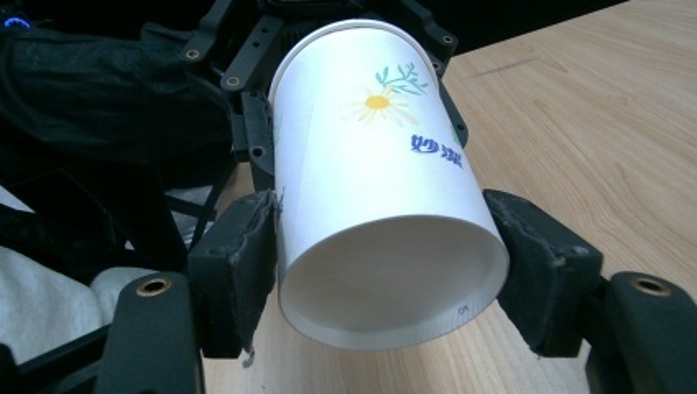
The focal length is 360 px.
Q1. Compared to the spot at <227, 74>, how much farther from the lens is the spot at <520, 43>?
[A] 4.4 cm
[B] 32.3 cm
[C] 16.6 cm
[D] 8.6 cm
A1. B

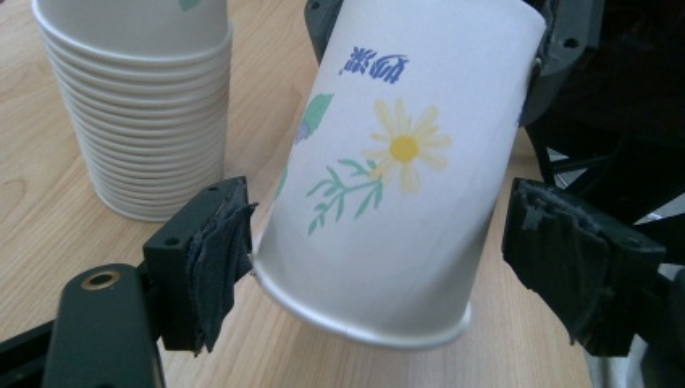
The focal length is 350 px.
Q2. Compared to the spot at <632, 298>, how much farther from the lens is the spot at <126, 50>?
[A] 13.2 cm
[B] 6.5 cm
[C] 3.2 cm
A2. B

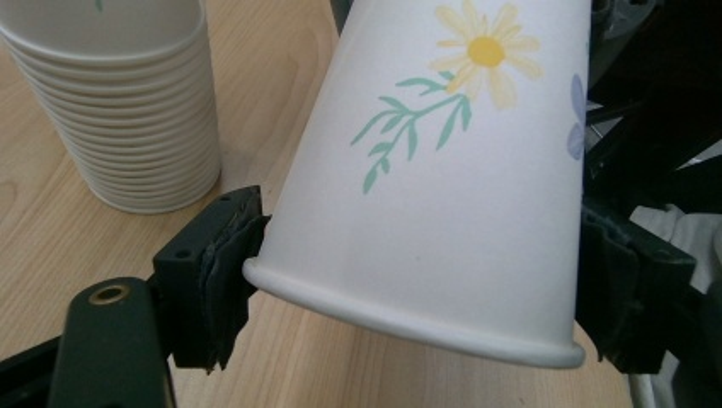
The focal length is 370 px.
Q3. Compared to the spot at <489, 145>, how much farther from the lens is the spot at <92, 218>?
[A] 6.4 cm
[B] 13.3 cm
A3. B

